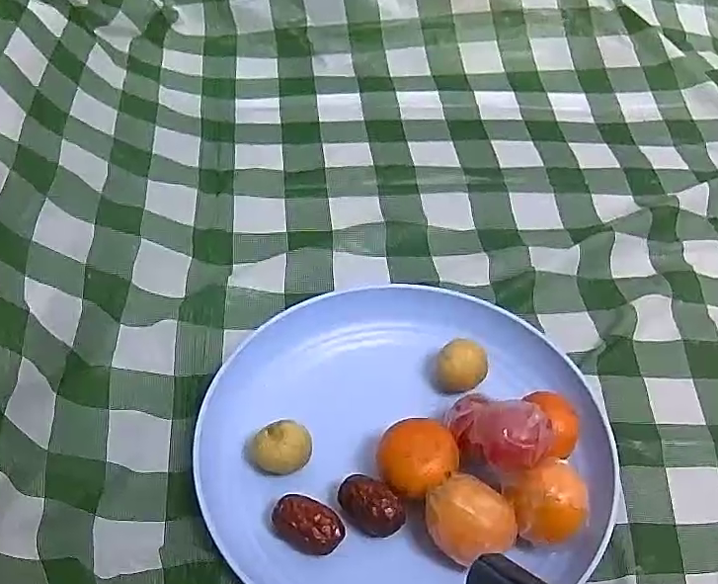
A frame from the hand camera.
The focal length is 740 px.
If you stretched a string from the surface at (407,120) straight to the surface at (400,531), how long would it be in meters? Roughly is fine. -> about 0.33 metres
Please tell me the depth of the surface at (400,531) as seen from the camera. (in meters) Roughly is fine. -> about 0.32 metres
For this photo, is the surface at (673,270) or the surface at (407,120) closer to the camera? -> the surface at (673,270)
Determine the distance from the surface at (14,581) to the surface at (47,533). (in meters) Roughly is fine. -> about 0.04 metres
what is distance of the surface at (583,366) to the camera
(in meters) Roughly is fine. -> about 0.40 metres
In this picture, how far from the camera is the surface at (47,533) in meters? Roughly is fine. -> about 0.28 metres
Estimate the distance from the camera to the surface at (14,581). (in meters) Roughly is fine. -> about 0.24 metres
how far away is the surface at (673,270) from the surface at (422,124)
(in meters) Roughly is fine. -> about 0.21 metres
